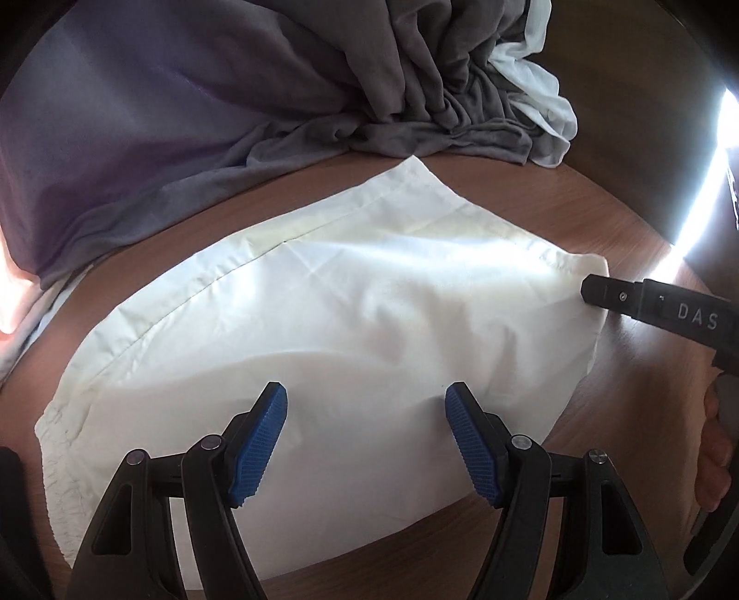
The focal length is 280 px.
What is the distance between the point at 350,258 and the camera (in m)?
0.176

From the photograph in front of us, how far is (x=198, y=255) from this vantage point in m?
0.183

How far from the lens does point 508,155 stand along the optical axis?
11.48 inches

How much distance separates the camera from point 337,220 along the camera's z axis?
0.677 feet

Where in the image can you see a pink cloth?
[9,296]

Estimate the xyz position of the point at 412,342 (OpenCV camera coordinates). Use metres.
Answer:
(0.021, 0.017, 0.139)

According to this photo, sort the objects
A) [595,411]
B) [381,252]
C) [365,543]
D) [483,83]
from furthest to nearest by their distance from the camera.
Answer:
[483,83], [381,252], [595,411], [365,543]

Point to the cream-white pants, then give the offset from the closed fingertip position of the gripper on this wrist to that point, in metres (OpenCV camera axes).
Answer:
(323, 323), offset (-0.024, -0.027, 0.020)

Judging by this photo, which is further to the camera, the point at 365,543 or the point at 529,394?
the point at 529,394

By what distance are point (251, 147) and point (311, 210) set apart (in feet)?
0.563

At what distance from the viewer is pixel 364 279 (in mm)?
165

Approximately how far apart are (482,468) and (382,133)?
13.21 inches

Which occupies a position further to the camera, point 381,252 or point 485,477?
point 381,252

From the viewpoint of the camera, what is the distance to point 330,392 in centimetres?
12.5

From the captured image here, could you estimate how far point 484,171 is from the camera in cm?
28.0

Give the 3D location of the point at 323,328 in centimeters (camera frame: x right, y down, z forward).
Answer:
(-2.4, 1.1, 14.8)

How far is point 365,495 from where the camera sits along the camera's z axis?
0.101 m

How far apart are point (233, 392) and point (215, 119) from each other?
0.311 m

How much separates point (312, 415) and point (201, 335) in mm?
88

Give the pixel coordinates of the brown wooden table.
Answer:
[614, 239]
